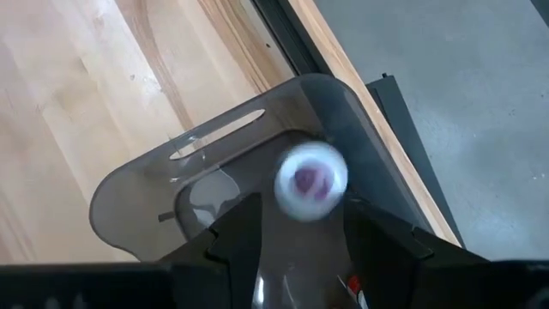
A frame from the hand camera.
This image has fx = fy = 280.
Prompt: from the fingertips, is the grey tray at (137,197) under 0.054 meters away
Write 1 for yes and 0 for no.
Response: 0

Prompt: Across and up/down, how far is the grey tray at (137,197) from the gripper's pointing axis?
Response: 0.093 meters to the left and 0.023 meters down

